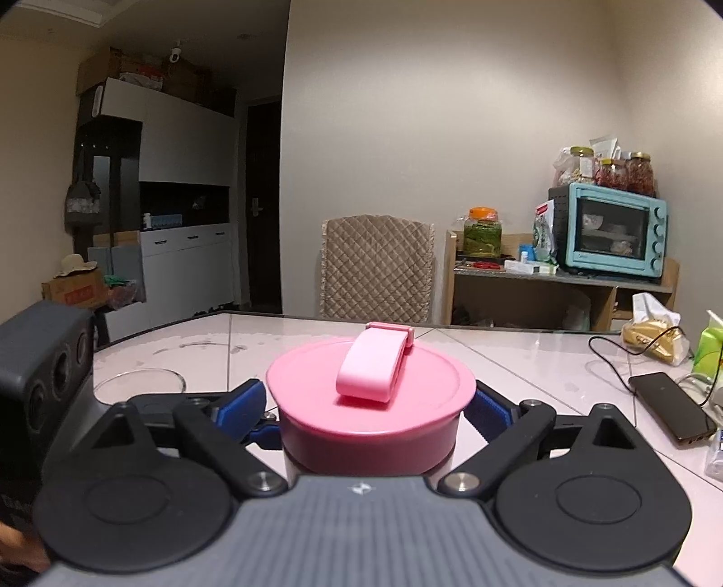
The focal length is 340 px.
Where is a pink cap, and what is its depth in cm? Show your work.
Location: (371, 384)
Edges: (275, 399), (471, 399)
Span in pixels = 471 − 275 = 196 px
True span ≈ 7.5 cm
Depth = focal length × true span ÷ span in pixels = 340 × 7.5 ÷ 196 = 13.0 cm
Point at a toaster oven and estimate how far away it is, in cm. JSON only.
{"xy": [610, 230], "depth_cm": 92.1}
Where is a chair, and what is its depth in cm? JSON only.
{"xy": [377, 267], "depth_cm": 124.1}
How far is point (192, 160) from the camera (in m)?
2.267
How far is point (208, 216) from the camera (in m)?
2.782
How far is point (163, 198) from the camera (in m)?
2.235
